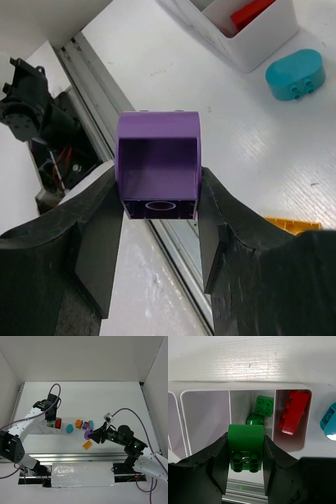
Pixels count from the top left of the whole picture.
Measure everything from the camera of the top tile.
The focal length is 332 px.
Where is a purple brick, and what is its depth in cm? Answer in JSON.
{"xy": [159, 155], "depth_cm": 12.7}
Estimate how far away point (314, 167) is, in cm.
34.2
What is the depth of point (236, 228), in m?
0.08
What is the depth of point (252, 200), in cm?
35.8
